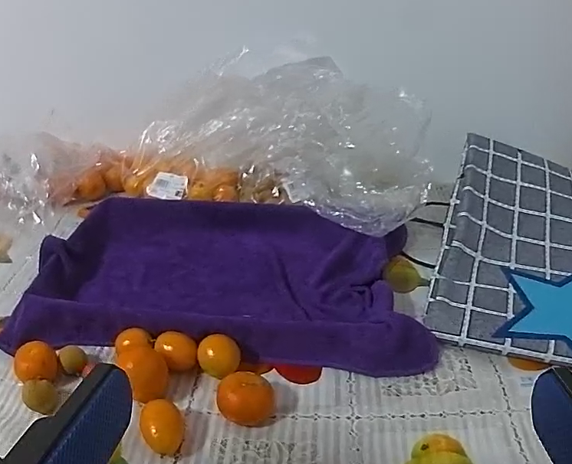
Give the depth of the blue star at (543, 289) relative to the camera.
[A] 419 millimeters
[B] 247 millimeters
A
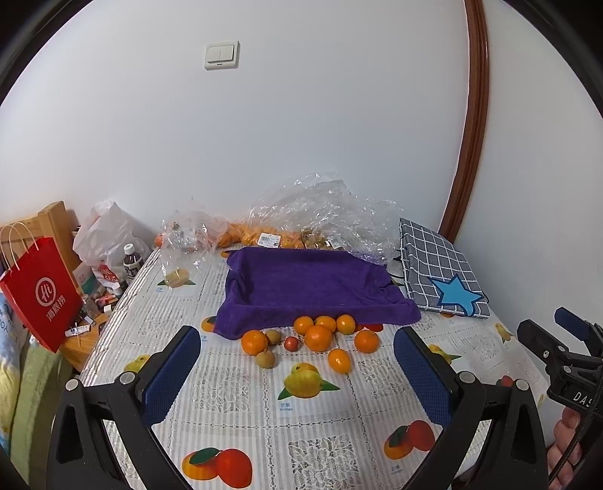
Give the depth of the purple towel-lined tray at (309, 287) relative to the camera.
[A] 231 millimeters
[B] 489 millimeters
B
